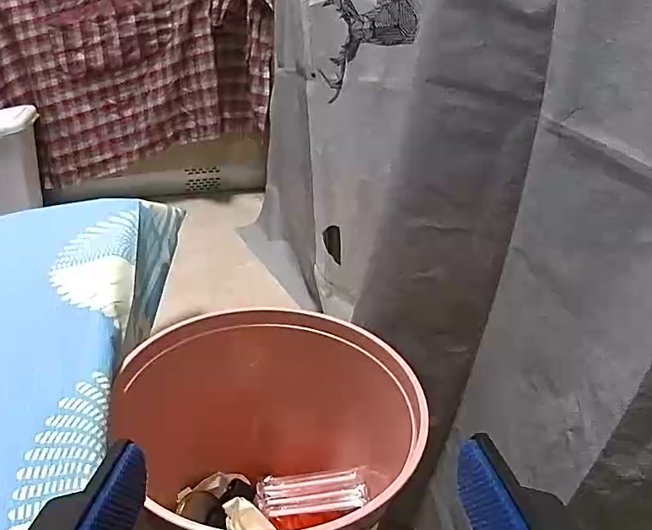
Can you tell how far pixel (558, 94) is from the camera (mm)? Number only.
310
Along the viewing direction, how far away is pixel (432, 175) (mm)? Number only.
412
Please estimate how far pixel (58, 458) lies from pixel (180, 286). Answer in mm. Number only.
804
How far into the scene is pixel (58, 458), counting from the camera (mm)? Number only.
268
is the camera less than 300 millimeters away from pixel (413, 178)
no
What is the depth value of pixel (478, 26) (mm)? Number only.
352
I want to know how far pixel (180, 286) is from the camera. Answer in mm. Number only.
1056
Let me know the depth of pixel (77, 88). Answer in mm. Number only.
1167
